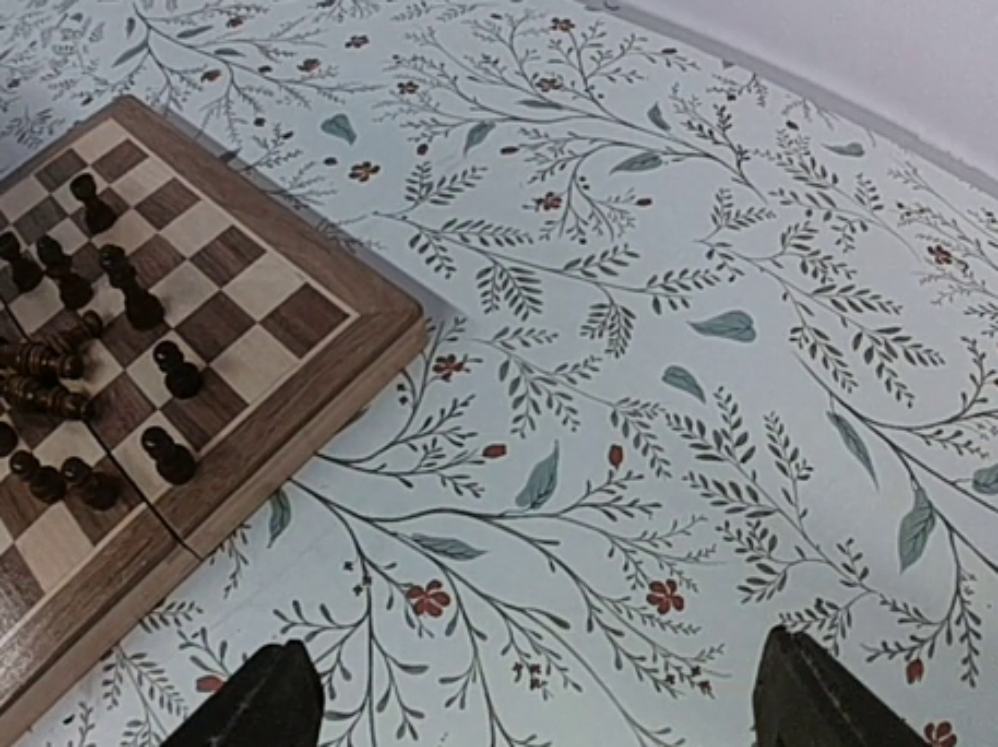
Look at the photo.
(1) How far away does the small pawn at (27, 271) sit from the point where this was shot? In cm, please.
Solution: Approx. 32.8 centimeters.
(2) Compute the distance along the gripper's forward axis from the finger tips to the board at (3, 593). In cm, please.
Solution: Approx. 10.0 centimeters.
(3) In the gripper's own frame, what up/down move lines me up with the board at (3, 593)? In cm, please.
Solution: Down by 12.0 centimeters.
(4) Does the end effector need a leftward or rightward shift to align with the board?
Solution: Left.
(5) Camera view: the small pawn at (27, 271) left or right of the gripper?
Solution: Left.
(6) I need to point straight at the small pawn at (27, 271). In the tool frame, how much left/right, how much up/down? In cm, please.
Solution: Left by 25.8 centimeters, down by 4.0 centimeters.
